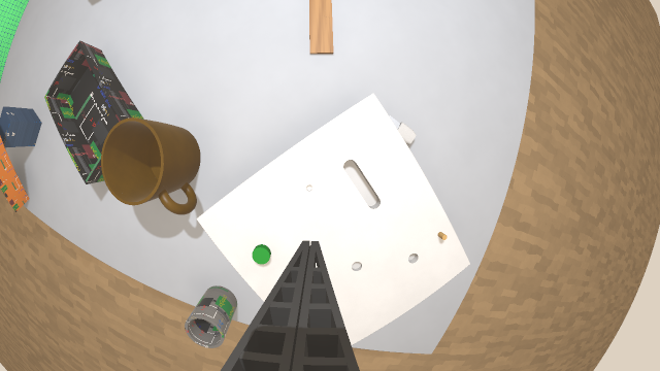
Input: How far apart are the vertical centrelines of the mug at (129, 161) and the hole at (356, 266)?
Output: 8.9 inches
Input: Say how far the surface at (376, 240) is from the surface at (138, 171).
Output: 10.3 inches
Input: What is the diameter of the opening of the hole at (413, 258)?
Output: 0.4 inches
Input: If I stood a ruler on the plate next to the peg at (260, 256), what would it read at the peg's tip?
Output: 0.3 inches
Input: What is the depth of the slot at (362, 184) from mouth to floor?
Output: 0.5 inches
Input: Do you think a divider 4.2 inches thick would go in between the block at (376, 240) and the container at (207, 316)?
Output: no
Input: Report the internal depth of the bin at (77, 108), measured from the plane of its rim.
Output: 1.7 inches
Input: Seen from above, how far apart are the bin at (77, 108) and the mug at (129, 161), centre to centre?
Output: 5.5 inches
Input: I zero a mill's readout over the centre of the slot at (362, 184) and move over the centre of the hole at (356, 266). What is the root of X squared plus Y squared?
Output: 3.1 inches
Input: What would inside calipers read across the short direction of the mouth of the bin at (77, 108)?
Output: 3.5 inches
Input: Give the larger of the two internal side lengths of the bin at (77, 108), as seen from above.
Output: 5.9 inches
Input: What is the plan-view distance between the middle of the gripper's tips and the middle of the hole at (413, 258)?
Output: 4.6 inches
